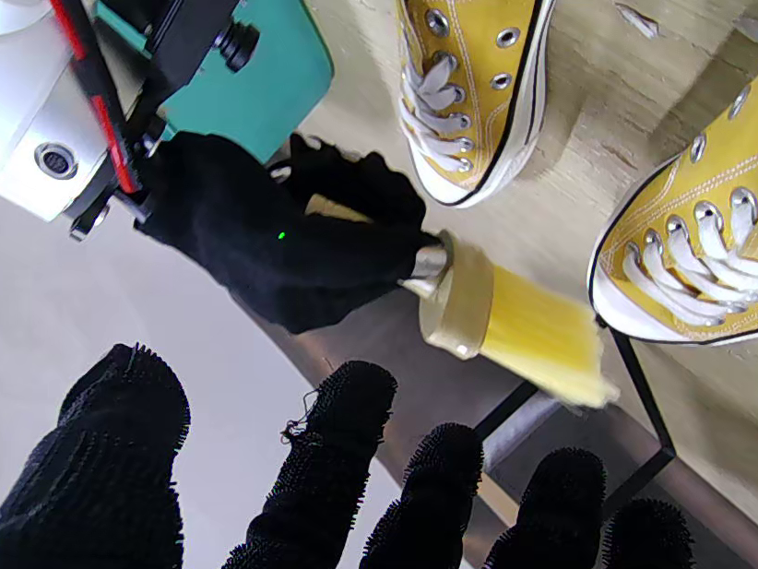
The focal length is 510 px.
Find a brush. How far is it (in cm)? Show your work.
Location: (515, 323)
Edges: (412, 274), (601, 371)
Span in the image = sqrt((601 - 412)**2 + (371 - 274)**2) = 212 px
Real span ~ 9.1 cm
Depth = focal length * real span / span in the image = 510 * 9.1 / 212 = 21.9 cm
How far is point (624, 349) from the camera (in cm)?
38.0
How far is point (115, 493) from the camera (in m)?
0.065
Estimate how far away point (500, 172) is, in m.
0.285
